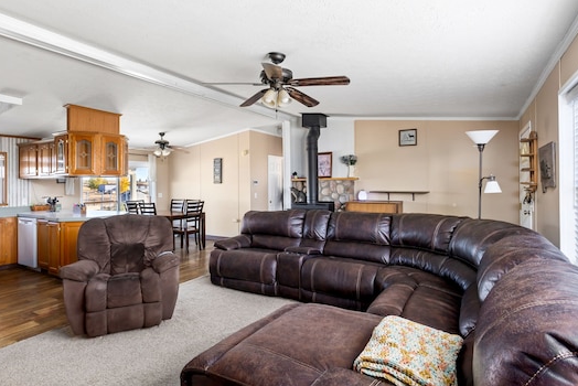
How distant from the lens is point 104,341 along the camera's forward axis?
2695 millimetres

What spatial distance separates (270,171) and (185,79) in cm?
456

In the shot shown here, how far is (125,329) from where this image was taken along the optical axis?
284 centimetres

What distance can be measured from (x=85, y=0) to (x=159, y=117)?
3.65 metres

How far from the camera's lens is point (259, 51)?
3.06 metres

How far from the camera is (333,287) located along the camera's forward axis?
3.45 metres

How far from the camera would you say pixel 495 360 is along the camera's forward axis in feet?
2.66

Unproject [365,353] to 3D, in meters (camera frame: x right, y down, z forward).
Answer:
(0.29, 0.61, 1.33)

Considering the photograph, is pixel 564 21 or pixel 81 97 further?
pixel 81 97

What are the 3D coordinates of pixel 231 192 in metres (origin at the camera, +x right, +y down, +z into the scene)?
(-1.37, -0.02, 7.97)

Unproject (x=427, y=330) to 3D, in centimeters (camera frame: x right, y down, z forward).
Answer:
(59, 59, 152)

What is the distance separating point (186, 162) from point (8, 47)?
6032 mm

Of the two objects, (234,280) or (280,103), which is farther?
(234,280)

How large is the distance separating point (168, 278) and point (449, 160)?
507 cm

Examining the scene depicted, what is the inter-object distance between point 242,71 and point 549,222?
333 cm

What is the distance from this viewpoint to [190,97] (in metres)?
4.77

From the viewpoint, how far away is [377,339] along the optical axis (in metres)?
1.43

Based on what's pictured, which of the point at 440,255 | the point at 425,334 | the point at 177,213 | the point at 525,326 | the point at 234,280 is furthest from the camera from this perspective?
the point at 177,213

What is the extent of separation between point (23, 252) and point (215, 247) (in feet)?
10.4

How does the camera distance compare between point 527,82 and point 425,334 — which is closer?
point 425,334

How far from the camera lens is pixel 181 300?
12.1ft

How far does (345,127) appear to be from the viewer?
6494mm

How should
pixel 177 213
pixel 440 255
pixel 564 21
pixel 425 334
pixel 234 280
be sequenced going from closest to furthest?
pixel 425 334, pixel 564 21, pixel 440 255, pixel 234 280, pixel 177 213
